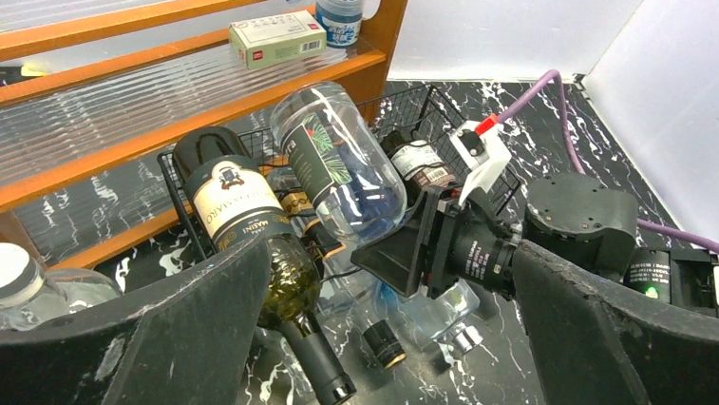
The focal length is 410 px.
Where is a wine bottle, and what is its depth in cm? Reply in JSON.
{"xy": [227, 191], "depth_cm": 37.4}
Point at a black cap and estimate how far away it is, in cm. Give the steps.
Pixel: (378, 335)
Endpoints: (373, 325), (396, 363)
Size in pixels = √((396 - 373)² + (363 - 325)²) = 44 px
Real size ≈ 4.7 cm
Distance = focal length · real size / size in pixels = 410 · 4.7 / 44 = 43.8 cm
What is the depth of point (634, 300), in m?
0.087
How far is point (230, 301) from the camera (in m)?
0.116
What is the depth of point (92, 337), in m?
0.065
